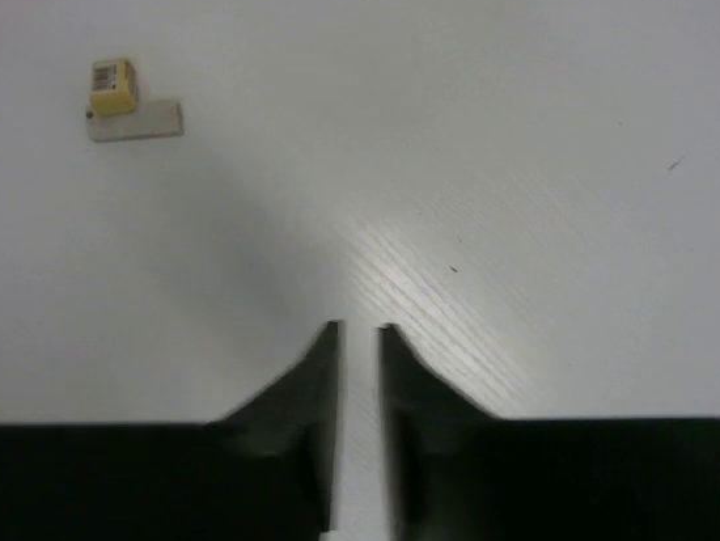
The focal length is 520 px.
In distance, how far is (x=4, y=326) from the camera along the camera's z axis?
31.4 centimetres

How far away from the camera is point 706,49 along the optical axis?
32.9 cm

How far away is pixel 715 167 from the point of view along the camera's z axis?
33.1 centimetres

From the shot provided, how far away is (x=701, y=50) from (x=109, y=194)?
39.1 cm

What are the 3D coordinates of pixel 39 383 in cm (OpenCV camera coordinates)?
(-19.5, 6.9, 31.6)

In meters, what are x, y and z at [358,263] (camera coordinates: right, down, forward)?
(-0.001, -0.004, 0.321)

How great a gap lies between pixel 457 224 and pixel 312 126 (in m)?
0.110

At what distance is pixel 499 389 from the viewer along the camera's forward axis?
0.327 m

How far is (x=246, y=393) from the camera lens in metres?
0.321

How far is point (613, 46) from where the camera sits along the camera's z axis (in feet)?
1.070

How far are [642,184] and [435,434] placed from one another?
31.9 cm

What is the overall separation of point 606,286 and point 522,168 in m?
0.094

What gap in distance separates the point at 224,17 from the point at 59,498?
33.8 centimetres

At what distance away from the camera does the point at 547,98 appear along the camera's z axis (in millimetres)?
325

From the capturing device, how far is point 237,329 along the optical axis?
1.048ft

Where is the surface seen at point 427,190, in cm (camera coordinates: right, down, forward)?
(4.2, -5.0, 32.3)

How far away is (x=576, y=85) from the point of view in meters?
0.326

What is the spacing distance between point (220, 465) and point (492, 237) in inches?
11.92
